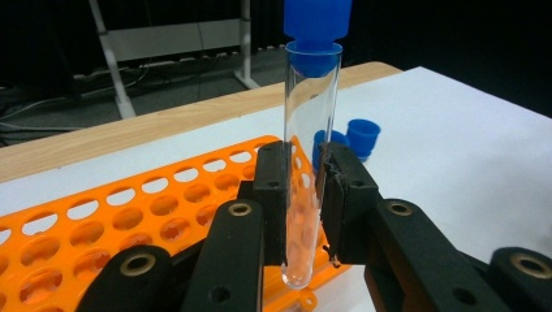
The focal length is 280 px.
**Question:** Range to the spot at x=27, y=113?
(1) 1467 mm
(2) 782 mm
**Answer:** (1) 1467 mm

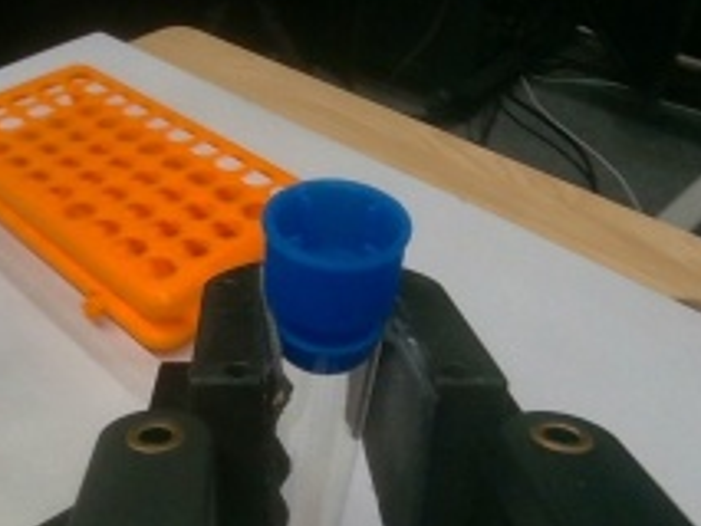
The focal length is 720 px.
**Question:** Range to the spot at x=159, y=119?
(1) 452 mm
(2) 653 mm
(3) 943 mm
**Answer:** (1) 452 mm

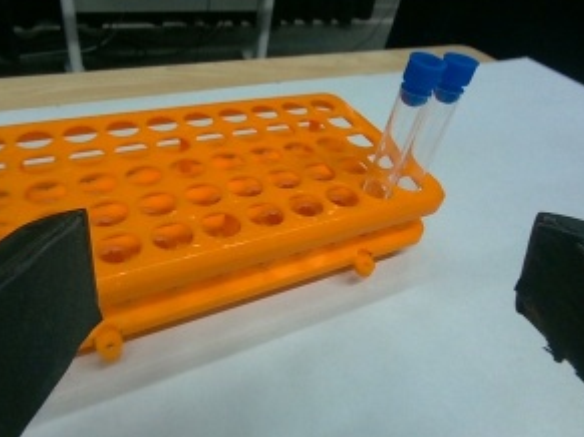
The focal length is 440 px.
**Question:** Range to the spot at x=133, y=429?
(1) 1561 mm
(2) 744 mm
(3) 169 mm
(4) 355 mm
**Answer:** (3) 169 mm

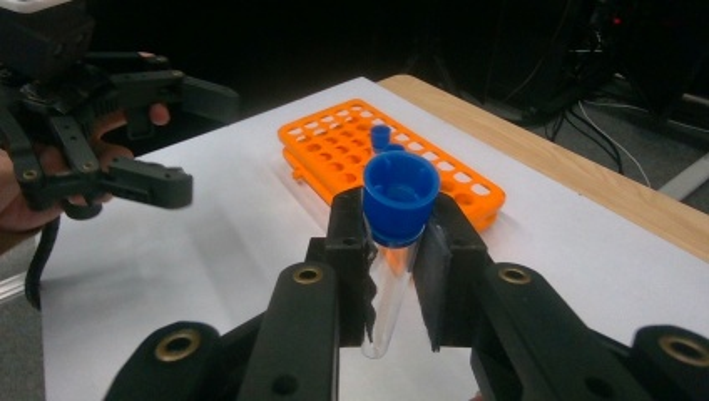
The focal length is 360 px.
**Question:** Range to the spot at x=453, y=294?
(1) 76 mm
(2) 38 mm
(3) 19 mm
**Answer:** (1) 76 mm

